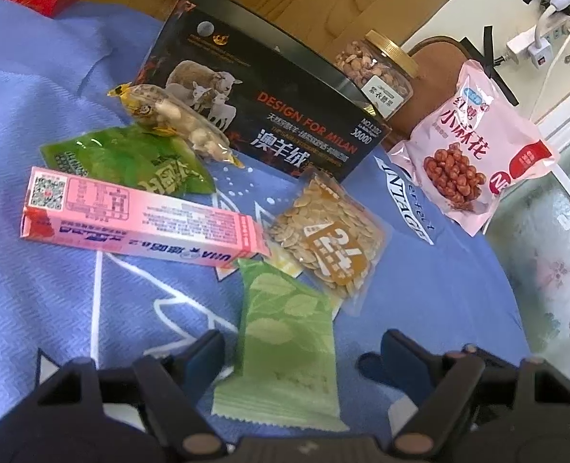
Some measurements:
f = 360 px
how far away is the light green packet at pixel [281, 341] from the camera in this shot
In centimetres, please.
The camera is 14.7 centimetres from the light green packet at pixel [281, 341].
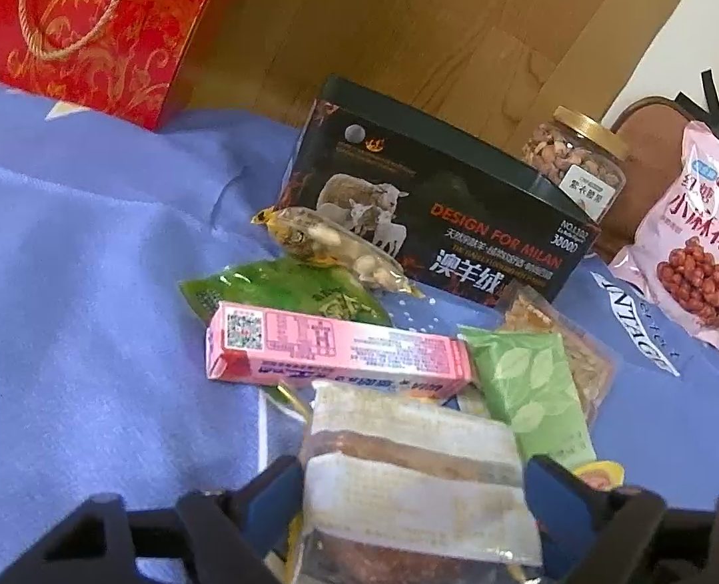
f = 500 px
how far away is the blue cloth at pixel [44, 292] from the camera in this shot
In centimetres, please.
The camera is 17.7 centimetres from the blue cloth at pixel [44, 292].
